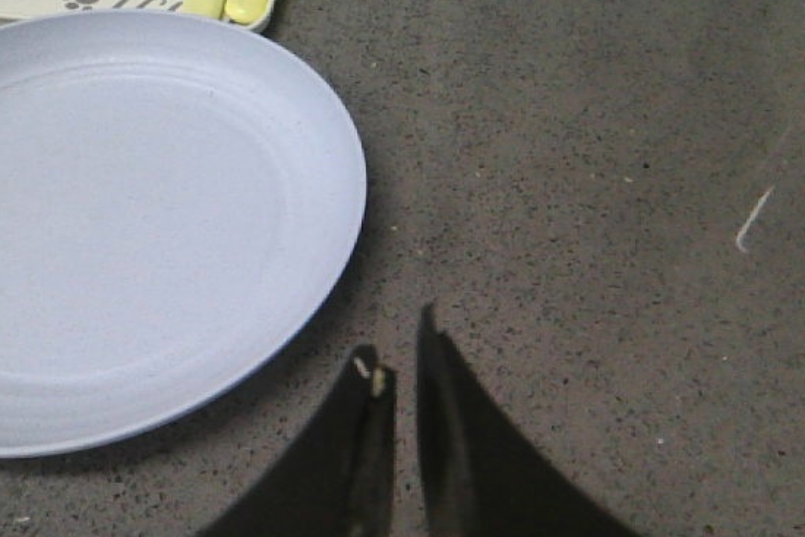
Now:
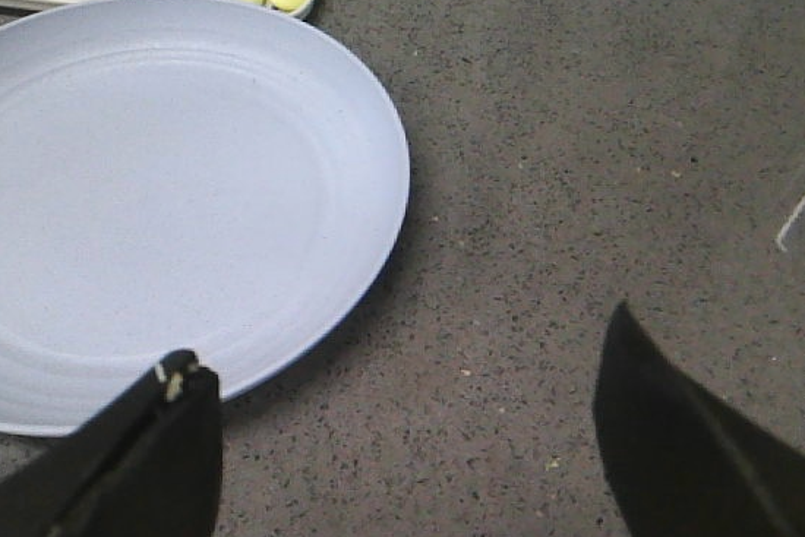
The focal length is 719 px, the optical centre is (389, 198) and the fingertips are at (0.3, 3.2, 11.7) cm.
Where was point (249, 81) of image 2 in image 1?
[206, 94]
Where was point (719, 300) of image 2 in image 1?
[671, 302]
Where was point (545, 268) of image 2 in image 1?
[502, 275]
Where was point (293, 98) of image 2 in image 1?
[251, 111]
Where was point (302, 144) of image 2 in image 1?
[260, 156]
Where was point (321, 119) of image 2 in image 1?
[279, 131]
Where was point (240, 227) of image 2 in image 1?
[197, 241]
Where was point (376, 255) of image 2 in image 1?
[333, 266]
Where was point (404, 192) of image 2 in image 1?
[361, 203]
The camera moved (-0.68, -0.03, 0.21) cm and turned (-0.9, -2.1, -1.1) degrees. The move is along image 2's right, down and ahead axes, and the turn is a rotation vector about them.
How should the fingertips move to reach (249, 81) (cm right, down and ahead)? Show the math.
Match in image 1: (206, 94)
Lens distortion: small
Without the rotation = (206, 94) rotated by (0.9, 2.1, 1.1) degrees = (236, 80)
Parallax in x = 236 - 249 = -13 px
Pixels from centre = 236 - 389 = -153 px
Depth = (focal length × move right - pixels from centre × move ahead) / parallax = (719 × (-0.68) - (-153) × 0.21) / (-13) = (-488.92 - (-32.13)) / (-13) = -456.79 / (-13) = 35.1 cm
Right of the camera = (x - centre x) × depth / focal length = (249 - 389) × 35.1 / 719 = -6.8 cm
Down from the camera = (y - centre y) × depth / focal length = (81 - 198) × 35.1 / 719 = -5.7 cm
Offset = (right, down, depth) - fingertips = (-6.8, -5.7, 35.1) - (0.3, 3.2, 11.7) = (-7.1, -8.9, 23.4) cm
Would closing now pinch that exact spot? no
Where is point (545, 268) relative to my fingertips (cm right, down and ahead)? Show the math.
Match in image 1: (502, 275)
Lens distortion: small
Without the rotation = (502, 275) rotated by (0.9, 2.1, 1.1) degrees = (528, 266)
Parallax in x = 528 - 545 = -17 px
Pixels from centre = 528 - 389 = 139 px
Depth = (focal length × move right - pixels from centre × move ahead) / parallax = (719 × (-0.68) - 139 × 0.21) / (-17) = (-488.92 - 29.19) / (-17) = -518.11 / (-17) = 30.5 cm
Right of the camera = (x - centre x) × depth / focal length = (545 - 389) × 30.5 / 719 = 6.6 cm
Down from the camera = (y - centre y) × depth / focal length = (268 - 198) × 30.5 / 719 = 3.0 cm
Offset = (right, down, depth) - fingertips = (6.6, 3.0, 30.5) - (0.3, 3.2, 11.7) = (6.3, -0.2, 18.8) cm
Would closing now pinch that exact spot? no
